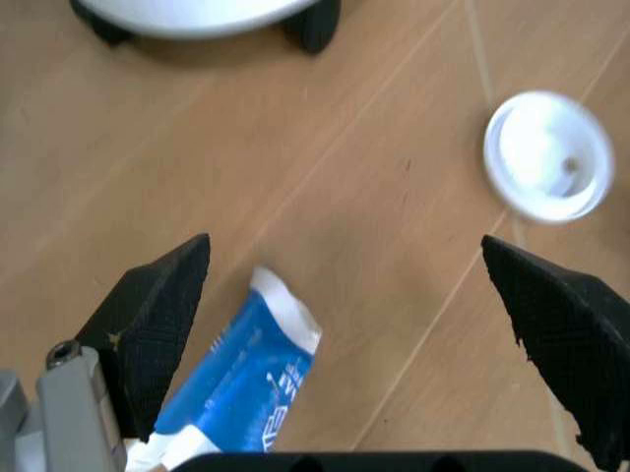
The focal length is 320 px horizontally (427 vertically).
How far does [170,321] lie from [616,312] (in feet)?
0.373

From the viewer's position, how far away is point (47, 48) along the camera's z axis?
35.9 centimetres

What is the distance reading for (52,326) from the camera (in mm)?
260

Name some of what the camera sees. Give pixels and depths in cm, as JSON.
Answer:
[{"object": "white lid", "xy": [547, 156], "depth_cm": 26.1}, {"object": "crushed blue-white cup", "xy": [232, 384], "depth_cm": 19.2}]

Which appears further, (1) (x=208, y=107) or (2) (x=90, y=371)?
(1) (x=208, y=107)

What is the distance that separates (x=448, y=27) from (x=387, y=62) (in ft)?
0.243

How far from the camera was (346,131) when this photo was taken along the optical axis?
0.969 ft

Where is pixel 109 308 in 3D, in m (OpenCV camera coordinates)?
(-0.051, 0.014, 0.079)

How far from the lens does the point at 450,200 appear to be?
0.267 metres

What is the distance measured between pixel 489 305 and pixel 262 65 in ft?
0.884

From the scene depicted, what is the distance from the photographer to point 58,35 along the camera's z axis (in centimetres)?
36.4

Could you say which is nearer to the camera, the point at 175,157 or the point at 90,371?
the point at 90,371

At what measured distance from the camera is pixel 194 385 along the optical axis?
17.9cm

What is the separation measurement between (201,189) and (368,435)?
0.208m

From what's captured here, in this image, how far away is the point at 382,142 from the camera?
0.948 feet

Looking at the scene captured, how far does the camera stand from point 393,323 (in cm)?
24.0

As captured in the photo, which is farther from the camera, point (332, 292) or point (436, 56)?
point (436, 56)

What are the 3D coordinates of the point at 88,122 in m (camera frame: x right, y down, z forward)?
(-0.229, -0.088, 0.322)
